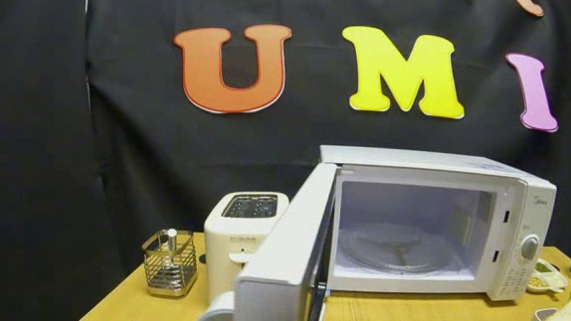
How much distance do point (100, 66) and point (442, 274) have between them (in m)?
1.04

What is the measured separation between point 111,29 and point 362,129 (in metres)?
0.81

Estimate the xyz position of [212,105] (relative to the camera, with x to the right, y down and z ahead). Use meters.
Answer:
(-0.192, -0.175, 0.846)

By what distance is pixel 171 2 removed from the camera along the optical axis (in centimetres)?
82.2

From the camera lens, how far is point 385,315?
1.431ft

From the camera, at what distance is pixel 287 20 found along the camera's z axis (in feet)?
2.80

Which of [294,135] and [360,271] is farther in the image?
[294,135]

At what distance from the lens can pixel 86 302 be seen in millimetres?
685

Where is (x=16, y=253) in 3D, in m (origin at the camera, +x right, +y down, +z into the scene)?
(-0.636, 0.216, 0.525)

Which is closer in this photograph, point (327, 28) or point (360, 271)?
point (360, 271)

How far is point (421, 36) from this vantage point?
85.8 cm

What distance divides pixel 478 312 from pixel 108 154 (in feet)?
3.24

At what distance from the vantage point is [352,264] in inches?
21.38

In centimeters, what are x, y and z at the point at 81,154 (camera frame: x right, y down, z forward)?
(-54.4, -4.6, 73.9)

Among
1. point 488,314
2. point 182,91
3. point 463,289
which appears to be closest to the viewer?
point 488,314

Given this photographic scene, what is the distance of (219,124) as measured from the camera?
84.8 centimetres

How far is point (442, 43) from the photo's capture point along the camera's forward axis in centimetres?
85.4

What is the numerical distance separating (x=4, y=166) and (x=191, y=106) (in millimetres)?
518

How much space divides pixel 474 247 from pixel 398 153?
0.25 meters

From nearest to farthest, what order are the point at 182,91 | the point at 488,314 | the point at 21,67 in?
the point at 488,314 < the point at 21,67 < the point at 182,91

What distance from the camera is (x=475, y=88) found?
0.85 metres

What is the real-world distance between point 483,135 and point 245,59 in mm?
742

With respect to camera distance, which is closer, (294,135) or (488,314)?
(488,314)
